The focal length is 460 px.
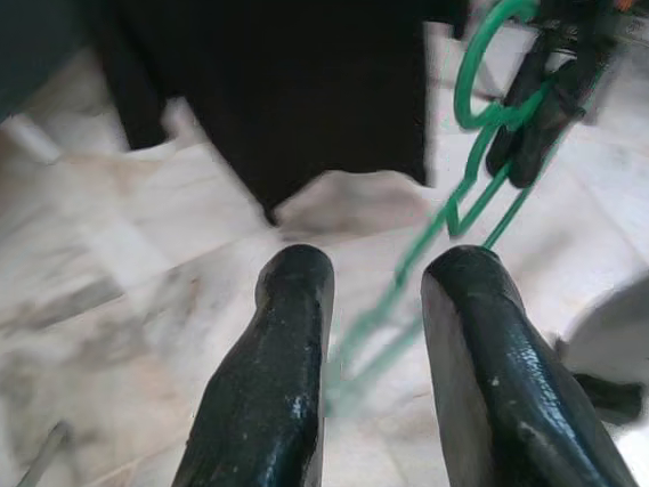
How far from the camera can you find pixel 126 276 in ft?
3.235

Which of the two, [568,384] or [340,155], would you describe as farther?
[340,155]

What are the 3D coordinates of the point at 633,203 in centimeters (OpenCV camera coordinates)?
(61.5, -7.9, 88.9)

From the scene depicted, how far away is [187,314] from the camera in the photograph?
3.029 feet

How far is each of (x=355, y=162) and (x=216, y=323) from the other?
413 millimetres

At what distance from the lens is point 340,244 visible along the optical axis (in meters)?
0.937

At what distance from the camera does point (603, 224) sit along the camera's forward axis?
0.878m

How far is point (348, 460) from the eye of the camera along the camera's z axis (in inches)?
29.62

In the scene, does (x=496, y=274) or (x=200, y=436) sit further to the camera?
(x=496, y=274)

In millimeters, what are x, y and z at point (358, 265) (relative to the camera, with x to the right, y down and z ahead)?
(68, 44, 909)

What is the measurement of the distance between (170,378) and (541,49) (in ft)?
2.717

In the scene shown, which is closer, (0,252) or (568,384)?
(568,384)

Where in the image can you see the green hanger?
[477, 151]

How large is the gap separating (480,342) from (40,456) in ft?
3.059

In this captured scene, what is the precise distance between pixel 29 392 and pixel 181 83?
0.729 metres

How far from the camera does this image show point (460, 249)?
0.336ft

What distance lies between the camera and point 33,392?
2.947ft

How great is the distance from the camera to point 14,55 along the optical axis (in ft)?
2.987
